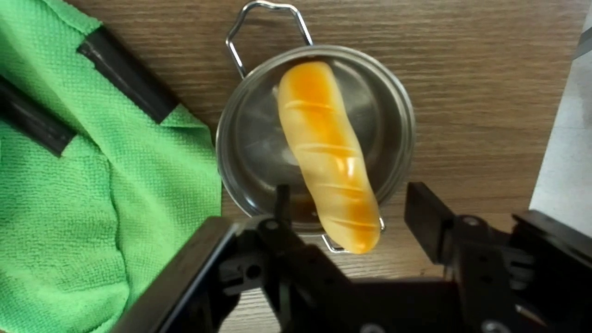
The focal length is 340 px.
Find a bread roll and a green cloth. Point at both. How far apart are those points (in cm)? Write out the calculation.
Bread roll: at (326, 148), depth ≈ 16.0 cm
Green cloth: at (157, 184), depth ≈ 18.9 cm
Difference across the image ≈ 9.4 cm
Depth difference = 18.9 - 16.0 = 2.9 cm
Total distance = √(difference across the image² + depth difference²) = √(9.4² + 2.9²) = 9.8 cm
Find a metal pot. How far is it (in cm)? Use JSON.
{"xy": [254, 139], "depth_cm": 19.1}
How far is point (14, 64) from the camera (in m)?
0.167
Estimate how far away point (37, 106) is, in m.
0.172
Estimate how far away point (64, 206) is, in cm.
19.6
